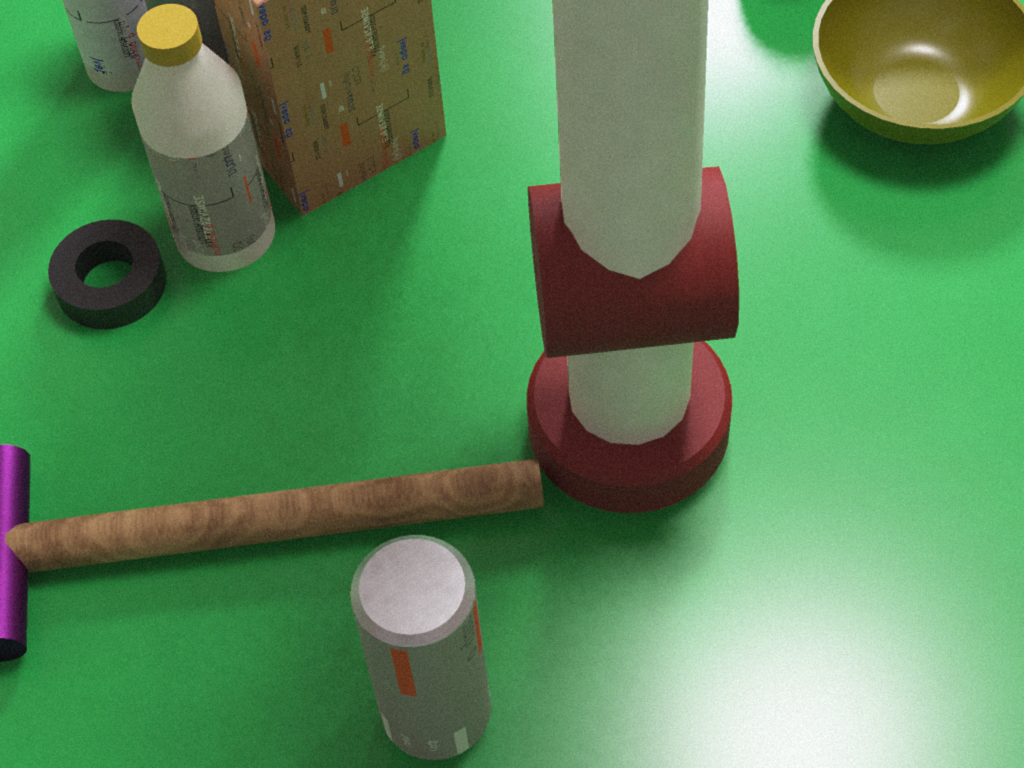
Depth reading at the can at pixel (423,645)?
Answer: 79.3 cm
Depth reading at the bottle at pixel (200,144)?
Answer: 97.3 cm
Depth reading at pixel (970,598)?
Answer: 93.6 cm
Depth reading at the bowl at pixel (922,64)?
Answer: 111.9 cm
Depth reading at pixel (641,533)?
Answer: 96.3 cm
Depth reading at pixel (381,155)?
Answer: 108.6 cm
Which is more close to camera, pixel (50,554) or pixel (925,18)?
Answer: pixel (50,554)
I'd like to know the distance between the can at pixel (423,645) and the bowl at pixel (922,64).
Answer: 52.1 cm
